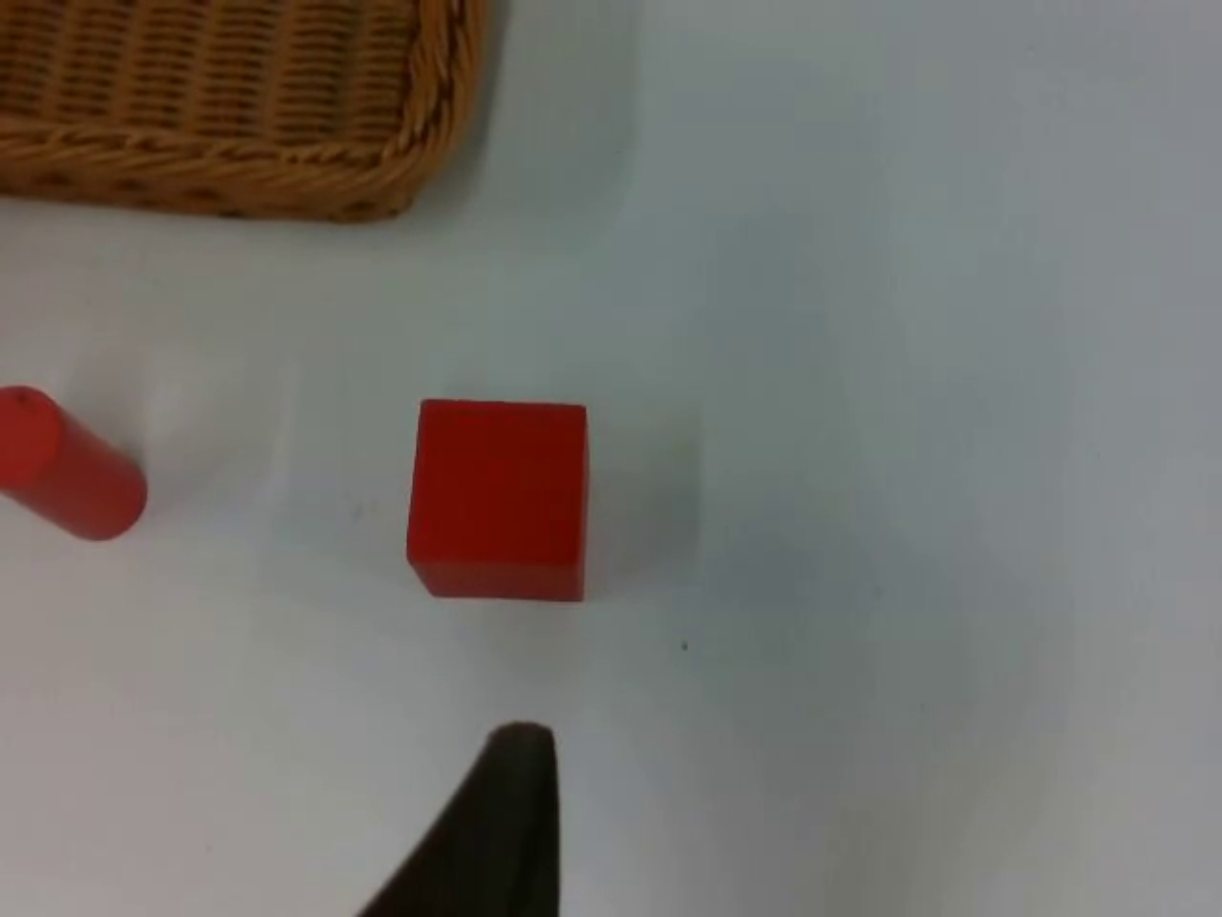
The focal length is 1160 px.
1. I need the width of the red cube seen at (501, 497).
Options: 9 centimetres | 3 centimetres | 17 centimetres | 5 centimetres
5 centimetres
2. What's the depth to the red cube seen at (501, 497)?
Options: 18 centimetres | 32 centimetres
32 centimetres
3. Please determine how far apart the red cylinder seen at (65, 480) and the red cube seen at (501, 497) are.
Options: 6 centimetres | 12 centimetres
12 centimetres
